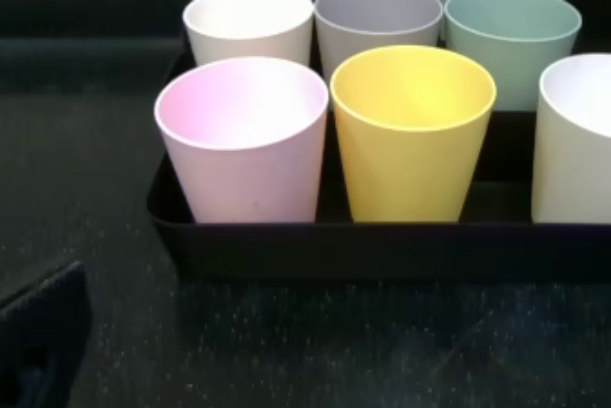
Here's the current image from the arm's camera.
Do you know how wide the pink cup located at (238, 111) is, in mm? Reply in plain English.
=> Around 66 mm across.
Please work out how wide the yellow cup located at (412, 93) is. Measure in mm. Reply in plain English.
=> I'd put it at 62 mm.
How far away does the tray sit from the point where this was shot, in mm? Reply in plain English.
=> Roughly 266 mm from the viewpoint.
